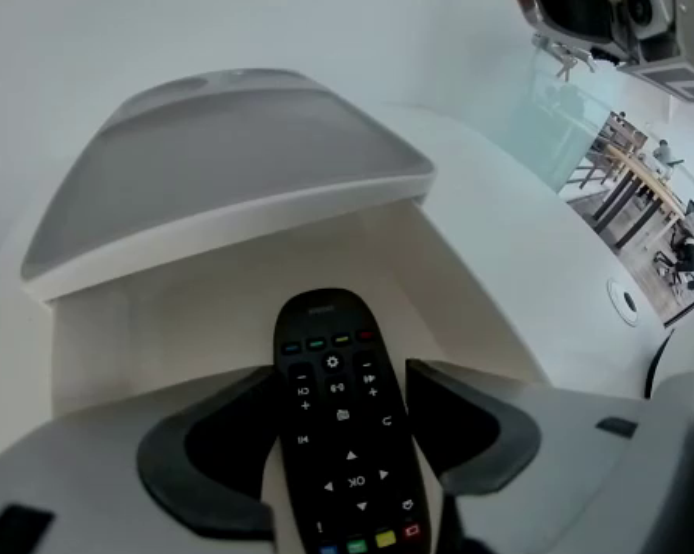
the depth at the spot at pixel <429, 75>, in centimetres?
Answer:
That's 36.3 centimetres.
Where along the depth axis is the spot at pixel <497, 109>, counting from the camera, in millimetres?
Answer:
Looks like 472 millimetres.
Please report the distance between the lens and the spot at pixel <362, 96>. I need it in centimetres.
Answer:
I'd say 36.7 centimetres.
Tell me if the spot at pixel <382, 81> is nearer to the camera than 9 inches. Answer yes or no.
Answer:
No.
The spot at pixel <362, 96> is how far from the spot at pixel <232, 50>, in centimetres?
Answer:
roughly 24.2 centimetres
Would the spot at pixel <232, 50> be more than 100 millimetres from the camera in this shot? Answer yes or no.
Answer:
Yes.
